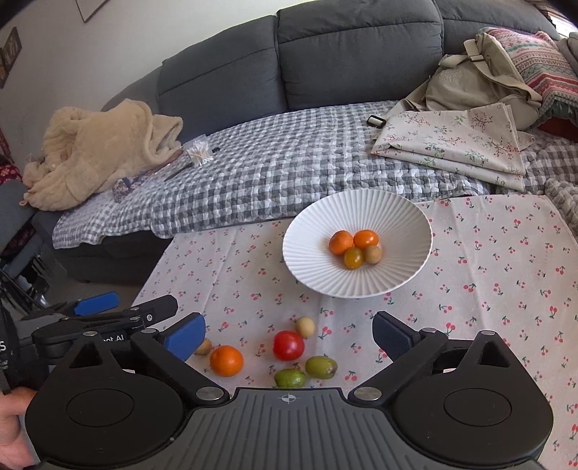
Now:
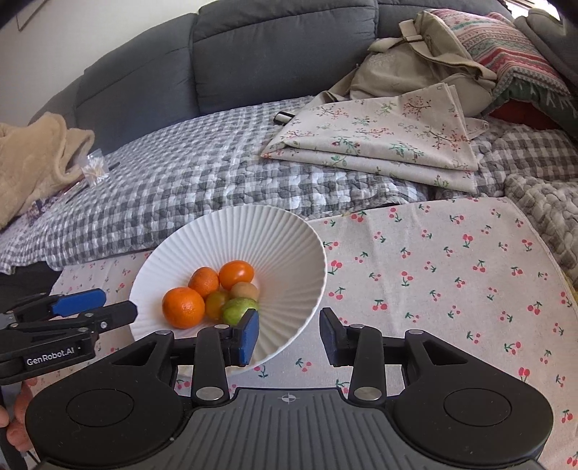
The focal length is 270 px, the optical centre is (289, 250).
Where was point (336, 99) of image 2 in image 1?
[416, 108]
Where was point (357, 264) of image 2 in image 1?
[445, 234]
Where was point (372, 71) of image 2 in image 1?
[444, 85]
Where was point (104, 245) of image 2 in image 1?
[227, 215]
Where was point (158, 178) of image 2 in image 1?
[279, 163]
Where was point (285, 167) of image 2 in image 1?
[390, 163]
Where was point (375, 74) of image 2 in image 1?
[447, 88]
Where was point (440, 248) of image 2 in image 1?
[499, 227]
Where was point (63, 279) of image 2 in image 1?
[176, 244]
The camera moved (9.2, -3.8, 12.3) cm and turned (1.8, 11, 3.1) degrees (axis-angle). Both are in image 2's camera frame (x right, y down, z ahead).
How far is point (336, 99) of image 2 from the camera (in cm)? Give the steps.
Same point in image 1: (416, 108)
Lens distortion: too large to triangulate
Depth by eye ≈ 53.8 cm
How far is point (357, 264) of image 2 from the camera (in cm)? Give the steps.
Same point in image 1: (445, 234)
Lens distortion: too large to triangulate
Depth by eye ≈ 28.4 cm
